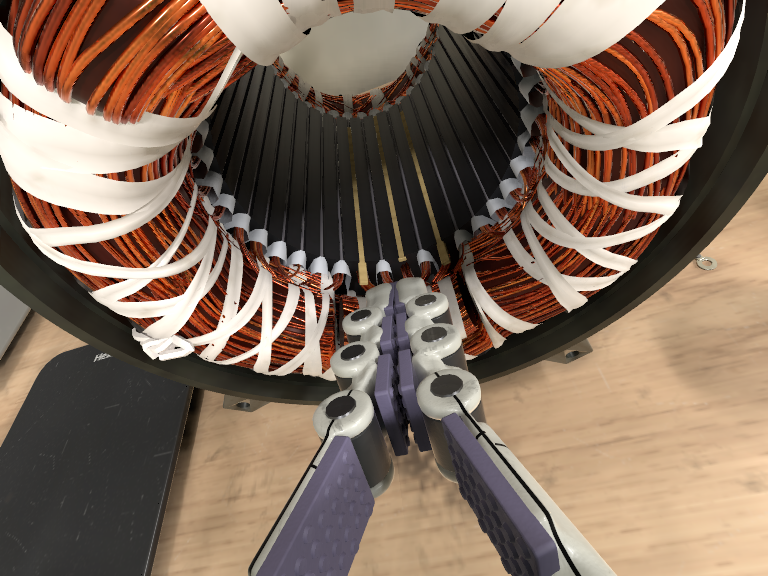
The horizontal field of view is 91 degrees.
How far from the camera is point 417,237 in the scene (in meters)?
0.215

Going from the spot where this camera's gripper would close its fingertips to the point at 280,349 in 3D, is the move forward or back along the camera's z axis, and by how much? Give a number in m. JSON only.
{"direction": "forward", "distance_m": 0.020}

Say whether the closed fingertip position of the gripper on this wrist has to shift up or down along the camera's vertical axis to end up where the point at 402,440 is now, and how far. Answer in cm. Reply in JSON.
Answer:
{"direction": "down", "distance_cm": 2.7}

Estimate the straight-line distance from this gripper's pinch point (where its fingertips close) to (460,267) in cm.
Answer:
5.9

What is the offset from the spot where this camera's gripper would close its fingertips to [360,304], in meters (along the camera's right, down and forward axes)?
(-0.018, -0.005, 0.043)

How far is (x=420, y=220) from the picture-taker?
0.220 metres

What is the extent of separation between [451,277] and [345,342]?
62 millimetres

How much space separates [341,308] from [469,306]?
6.4 centimetres

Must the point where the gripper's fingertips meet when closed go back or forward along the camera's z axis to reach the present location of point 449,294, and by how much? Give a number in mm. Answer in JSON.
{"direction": "forward", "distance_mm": 35}

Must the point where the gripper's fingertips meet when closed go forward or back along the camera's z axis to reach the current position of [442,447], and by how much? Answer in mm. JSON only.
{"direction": "back", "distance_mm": 61}

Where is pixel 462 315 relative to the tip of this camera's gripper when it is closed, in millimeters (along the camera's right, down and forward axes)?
(30, -1, 27)

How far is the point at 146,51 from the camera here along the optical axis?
0.212 feet

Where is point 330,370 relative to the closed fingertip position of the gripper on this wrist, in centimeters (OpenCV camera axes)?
(-3.2, 2.6, 3.5)

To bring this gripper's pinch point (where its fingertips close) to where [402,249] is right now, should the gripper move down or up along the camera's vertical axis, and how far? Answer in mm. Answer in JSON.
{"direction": "up", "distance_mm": 35}

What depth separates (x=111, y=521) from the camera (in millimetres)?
230

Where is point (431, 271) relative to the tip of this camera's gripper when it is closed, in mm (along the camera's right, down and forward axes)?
(21, -23, 72)

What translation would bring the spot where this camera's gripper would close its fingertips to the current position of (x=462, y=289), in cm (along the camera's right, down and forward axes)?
(3.2, -1.3, 4.0)

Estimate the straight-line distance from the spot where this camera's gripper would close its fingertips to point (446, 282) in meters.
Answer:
0.051

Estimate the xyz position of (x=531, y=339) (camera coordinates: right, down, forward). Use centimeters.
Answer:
(7.6, 2.6, 19.6)
